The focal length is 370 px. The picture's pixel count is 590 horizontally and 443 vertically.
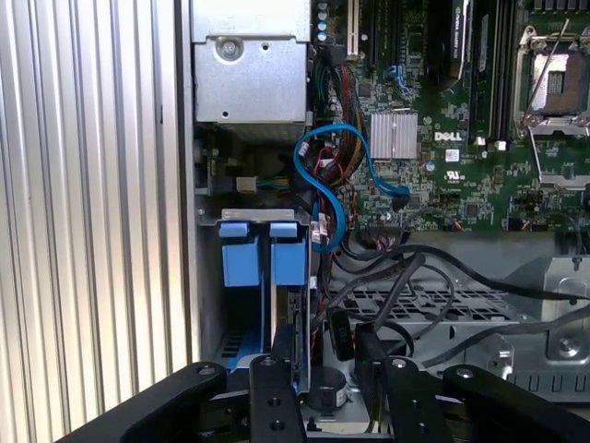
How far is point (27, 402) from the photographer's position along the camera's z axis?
1.291ft

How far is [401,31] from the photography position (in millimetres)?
336

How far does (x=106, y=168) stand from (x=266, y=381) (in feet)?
1.106

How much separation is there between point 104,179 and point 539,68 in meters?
0.438

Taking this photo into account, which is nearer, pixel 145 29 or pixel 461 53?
pixel 461 53

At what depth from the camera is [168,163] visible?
0.371 metres

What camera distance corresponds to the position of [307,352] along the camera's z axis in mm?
240

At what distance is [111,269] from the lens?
0.379 metres

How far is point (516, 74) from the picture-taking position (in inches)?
13.50

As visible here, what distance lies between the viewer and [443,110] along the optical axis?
0.347m

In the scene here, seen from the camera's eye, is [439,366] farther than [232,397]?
Yes

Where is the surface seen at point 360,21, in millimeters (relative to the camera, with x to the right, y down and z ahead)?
(61, -187, 331)

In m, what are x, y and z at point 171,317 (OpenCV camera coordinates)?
(-0.131, 0.097, 0.388)

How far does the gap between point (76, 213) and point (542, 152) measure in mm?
470

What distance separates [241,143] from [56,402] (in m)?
0.352

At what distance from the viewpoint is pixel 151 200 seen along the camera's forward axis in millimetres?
374

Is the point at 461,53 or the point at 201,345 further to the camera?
the point at 461,53
